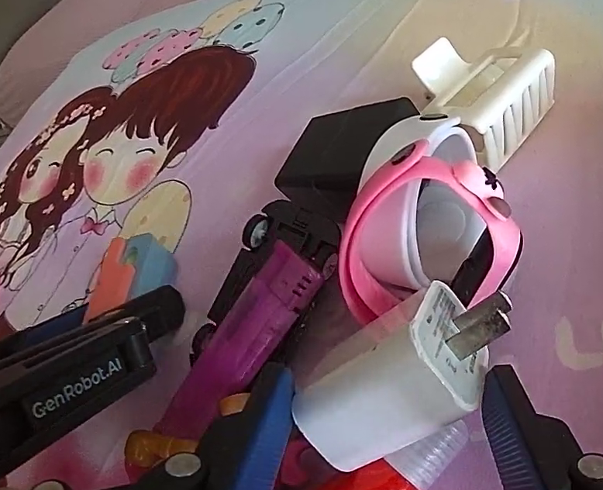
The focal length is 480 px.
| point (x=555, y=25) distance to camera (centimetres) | 19.8 |
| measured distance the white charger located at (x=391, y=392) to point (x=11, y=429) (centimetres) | 9.2 |
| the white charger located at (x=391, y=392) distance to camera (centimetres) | 10.1 |
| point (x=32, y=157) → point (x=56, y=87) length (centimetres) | 14.2 |
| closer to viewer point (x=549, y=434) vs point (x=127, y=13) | point (x=549, y=434) |
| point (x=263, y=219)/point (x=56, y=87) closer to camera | point (x=263, y=219) |
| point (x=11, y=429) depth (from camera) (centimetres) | 9.3 |
